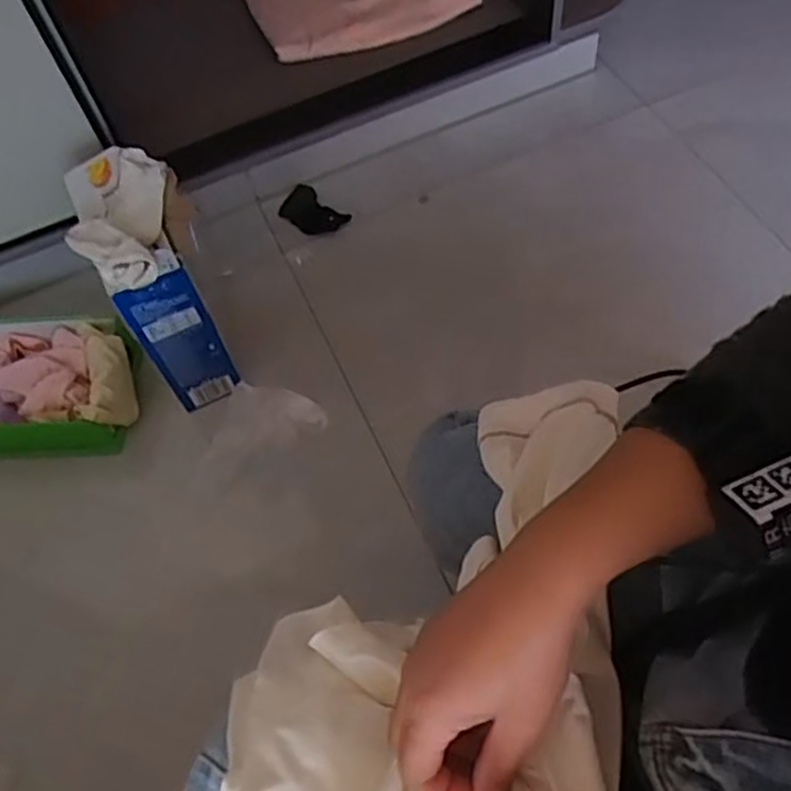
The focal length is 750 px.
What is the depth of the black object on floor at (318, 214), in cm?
149.1
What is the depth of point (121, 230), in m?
1.013
